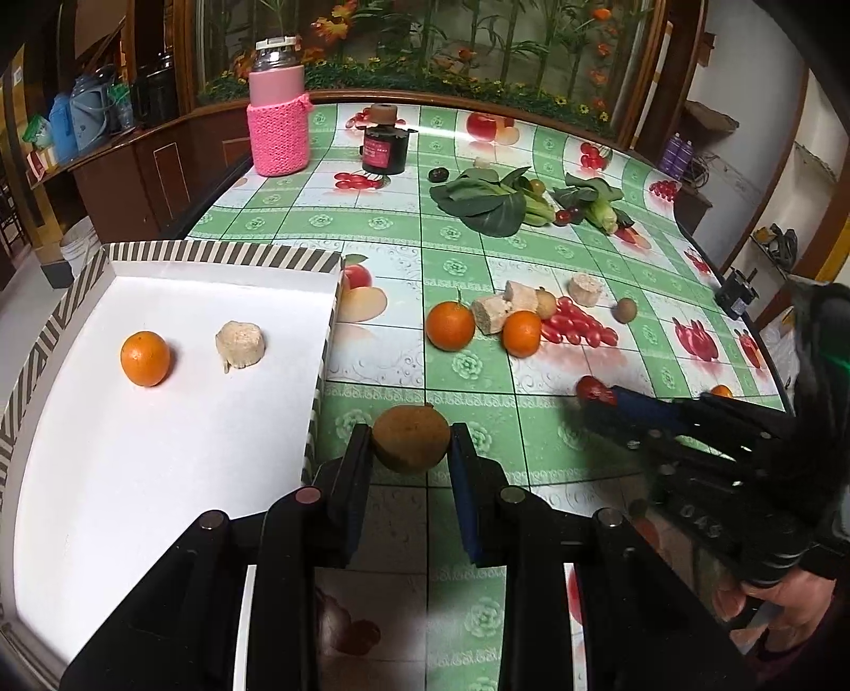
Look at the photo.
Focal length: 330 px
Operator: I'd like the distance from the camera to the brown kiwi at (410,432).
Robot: I'd estimate 0.107 m.
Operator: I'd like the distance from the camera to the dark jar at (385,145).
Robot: I'd estimate 0.340 m.
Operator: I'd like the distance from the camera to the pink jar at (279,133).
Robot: I'd estimate 0.304 m.
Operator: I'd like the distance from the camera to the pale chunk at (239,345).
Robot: I'd estimate 0.174 m.
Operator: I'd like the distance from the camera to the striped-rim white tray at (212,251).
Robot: I'd estimate 0.199 m.
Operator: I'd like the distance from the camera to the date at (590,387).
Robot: I'd estimate 0.163 m.
